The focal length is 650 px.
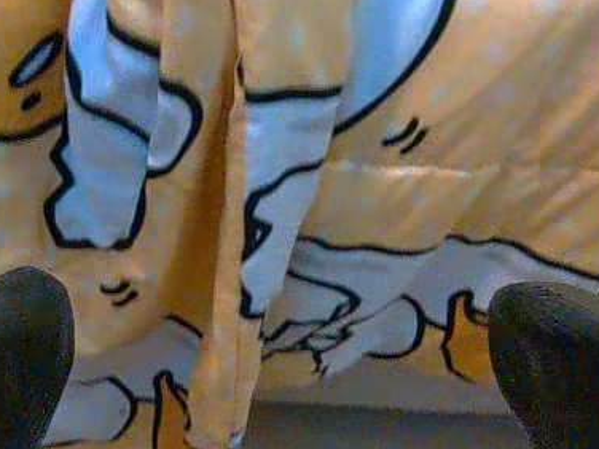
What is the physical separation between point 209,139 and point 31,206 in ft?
0.359

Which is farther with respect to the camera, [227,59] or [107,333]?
[107,333]

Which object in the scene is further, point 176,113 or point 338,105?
point 338,105

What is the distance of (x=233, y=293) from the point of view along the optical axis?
32.0 cm

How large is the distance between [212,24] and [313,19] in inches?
1.60

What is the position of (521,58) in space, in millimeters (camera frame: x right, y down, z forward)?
(100, -76, 307)

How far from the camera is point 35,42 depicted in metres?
0.270

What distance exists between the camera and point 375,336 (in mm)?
463

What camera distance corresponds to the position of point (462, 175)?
345mm

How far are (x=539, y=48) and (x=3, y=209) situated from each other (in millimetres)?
267

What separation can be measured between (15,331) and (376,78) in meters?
0.259

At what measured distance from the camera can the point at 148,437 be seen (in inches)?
19.49

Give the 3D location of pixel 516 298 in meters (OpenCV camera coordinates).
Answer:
(0.033, 0.011, 0.101)

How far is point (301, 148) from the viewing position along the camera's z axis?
287 mm

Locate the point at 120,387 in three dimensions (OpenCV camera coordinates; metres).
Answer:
(-0.135, 0.122, 0.466)

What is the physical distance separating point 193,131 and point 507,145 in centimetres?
16.5

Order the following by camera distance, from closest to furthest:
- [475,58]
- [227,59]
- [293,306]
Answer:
[227,59]
[475,58]
[293,306]

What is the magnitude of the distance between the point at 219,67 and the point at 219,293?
120 millimetres

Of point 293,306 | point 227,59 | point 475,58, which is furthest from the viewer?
point 293,306

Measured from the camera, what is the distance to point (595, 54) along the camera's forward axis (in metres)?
0.308

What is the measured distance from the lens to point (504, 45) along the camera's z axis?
0.995 feet

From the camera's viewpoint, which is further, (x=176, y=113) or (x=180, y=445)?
(x=180, y=445)

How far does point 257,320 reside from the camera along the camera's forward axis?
33.9 centimetres
